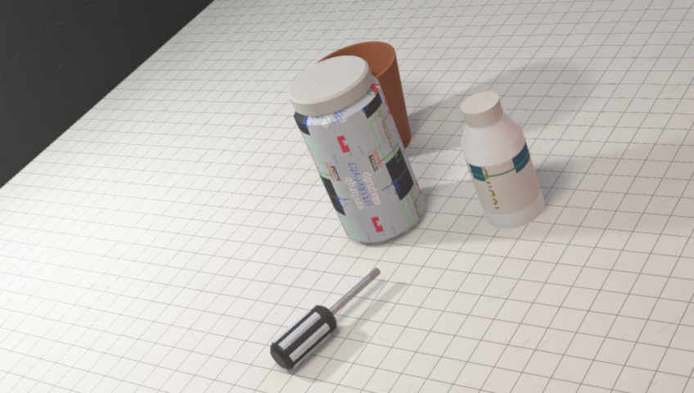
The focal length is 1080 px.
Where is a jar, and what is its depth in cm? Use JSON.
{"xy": [357, 149], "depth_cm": 84.9}
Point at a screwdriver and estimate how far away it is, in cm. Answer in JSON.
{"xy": [312, 328], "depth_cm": 81.4}
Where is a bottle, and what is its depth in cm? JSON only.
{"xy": [499, 163], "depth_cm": 82.6}
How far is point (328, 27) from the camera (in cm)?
129.5
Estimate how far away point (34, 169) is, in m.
1.262
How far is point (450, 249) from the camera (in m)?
0.867
